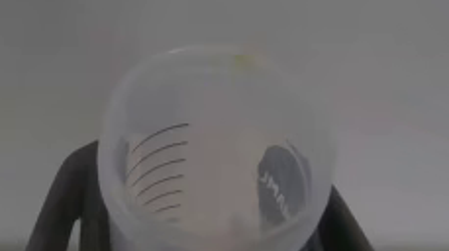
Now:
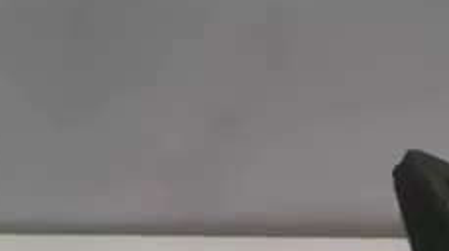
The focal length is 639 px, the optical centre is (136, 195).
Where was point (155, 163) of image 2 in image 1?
out of view
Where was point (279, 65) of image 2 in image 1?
[74, 75]
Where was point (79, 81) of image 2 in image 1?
out of view
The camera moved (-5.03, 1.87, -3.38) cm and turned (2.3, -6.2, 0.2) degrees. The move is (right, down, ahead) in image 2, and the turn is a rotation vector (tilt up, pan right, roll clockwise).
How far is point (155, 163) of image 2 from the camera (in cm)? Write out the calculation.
In image 1: out of view, so can't triangulate
Depth ≈ 28.2 cm
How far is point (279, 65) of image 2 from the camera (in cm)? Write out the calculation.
In image 1: (74, 75)
Lens distortion: small
Corrected for the turn = (74, 75) rotated by (-2.3, 6.2, -0.2) degrees = (143, 102)
Disparity in x = 143 - 279 = -136 px
Pixels from centre = 143 - 136 = 7 px
Depth = (focal length * move right - pixels from centre * move ahead) / disparity = (639 * (-5.03) - 7 * (-3.38)) / (-136) = (-3214.17 - (-23.66)) / (-136) = -3190.51 / (-136) = 23.5 cm
